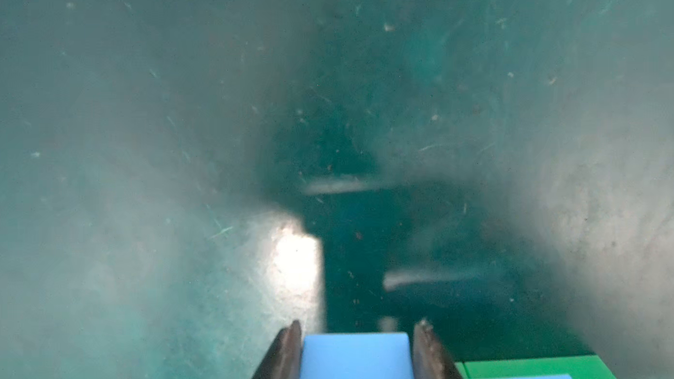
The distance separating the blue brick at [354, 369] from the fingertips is 0.8 centimeters.
